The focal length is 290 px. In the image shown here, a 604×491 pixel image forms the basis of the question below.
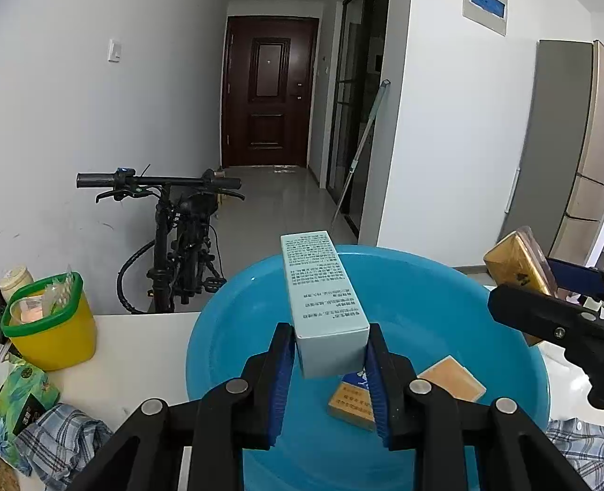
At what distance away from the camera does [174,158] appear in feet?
5.912

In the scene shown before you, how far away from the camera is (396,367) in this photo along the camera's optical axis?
0.285 feet

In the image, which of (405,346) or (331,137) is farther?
(331,137)

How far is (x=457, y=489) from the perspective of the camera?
3.6cm

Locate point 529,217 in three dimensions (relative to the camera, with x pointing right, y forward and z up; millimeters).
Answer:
(1406, 1382, 194)

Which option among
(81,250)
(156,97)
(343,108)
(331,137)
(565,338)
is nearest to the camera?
(565,338)

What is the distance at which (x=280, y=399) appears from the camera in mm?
83

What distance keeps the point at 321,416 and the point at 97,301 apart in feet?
3.179

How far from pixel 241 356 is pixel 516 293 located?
0.253 meters

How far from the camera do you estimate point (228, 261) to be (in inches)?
75.57

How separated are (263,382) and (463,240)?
192.2cm

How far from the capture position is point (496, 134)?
4.354 feet

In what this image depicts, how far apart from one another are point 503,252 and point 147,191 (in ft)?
2.269

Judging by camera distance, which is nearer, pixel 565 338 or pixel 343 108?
pixel 565 338

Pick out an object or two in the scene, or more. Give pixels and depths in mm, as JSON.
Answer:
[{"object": "blue basin", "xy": [453, 311], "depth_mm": 325}]

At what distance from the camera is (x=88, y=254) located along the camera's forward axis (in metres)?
0.805

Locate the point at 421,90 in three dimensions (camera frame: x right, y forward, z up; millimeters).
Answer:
(574, 1203, 781)

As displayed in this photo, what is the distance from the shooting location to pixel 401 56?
1.154 m
